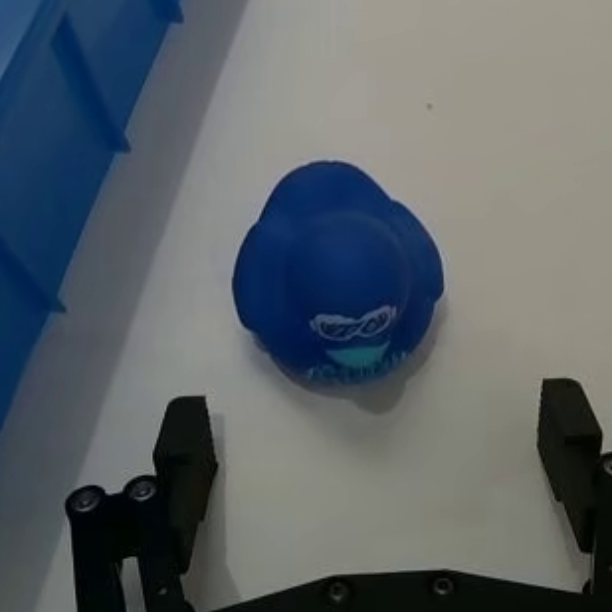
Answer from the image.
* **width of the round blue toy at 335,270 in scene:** 46 mm
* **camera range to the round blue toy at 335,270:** 151 mm
